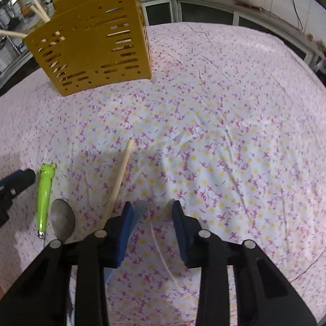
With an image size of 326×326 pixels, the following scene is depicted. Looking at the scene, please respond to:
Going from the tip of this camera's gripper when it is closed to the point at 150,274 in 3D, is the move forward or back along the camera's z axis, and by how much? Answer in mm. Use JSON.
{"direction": "back", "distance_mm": 21}

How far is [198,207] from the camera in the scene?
0.126 meters

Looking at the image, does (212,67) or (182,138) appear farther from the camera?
(212,67)

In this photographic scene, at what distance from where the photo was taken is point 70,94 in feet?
0.644

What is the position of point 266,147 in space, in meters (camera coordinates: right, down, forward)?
(0.112, -0.016, 0.140)

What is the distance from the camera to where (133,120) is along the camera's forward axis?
6.44 inches

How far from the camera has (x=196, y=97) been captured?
0.169 m

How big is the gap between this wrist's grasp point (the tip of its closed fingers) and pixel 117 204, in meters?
0.032

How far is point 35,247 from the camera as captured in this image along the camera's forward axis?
0.378 feet

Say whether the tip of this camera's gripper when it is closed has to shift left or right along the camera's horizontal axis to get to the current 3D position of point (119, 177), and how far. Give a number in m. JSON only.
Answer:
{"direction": "left", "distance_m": 0.032}

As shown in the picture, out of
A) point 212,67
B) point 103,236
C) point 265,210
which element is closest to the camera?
point 103,236

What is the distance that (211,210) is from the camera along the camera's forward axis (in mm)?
124

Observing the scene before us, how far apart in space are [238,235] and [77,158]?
0.179m

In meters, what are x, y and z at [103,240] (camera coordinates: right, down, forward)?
(-0.031, 0.041, 0.070)

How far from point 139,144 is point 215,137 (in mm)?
77

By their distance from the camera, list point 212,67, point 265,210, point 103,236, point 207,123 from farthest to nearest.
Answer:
point 212,67
point 207,123
point 265,210
point 103,236

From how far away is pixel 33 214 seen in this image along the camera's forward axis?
0.429 ft

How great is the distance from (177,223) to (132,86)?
0.176 m

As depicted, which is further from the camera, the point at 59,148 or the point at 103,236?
the point at 59,148

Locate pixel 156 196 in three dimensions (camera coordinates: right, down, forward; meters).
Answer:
(-0.005, 0.029, 0.133)

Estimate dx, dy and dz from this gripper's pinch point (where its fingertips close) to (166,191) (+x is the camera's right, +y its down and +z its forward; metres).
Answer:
(0.011, -0.013, 0.005)

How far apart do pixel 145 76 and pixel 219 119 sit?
0.373ft

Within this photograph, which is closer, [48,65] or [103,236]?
[103,236]

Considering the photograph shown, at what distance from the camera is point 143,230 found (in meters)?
0.123

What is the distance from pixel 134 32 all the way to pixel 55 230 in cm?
23.2

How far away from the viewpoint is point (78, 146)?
15.7cm

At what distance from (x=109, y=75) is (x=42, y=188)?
16.9 cm
